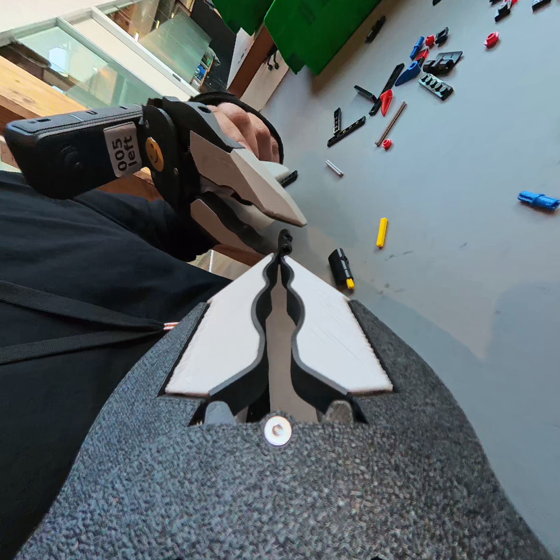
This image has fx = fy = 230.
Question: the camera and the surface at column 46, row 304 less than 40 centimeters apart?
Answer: Yes.

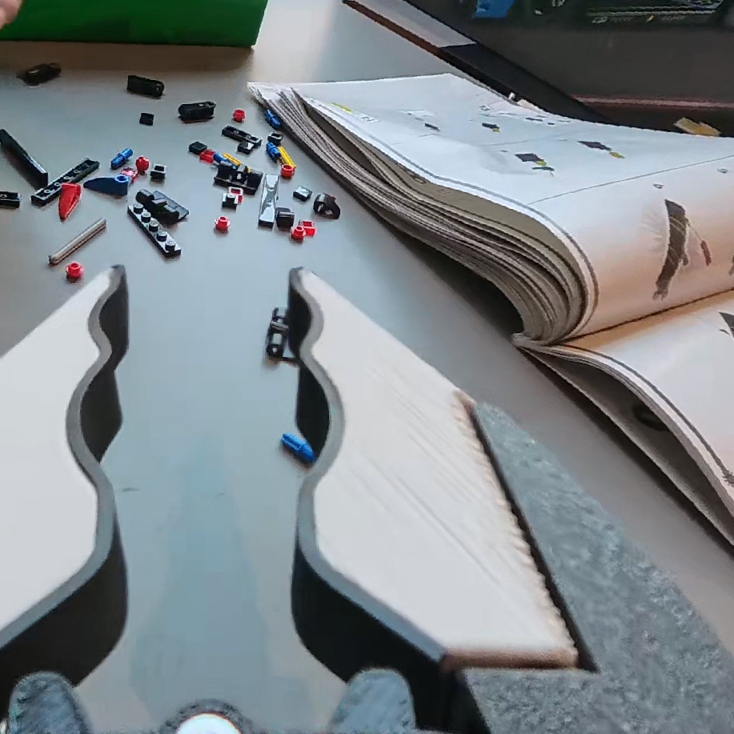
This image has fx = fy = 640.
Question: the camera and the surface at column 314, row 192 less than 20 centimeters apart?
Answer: No.

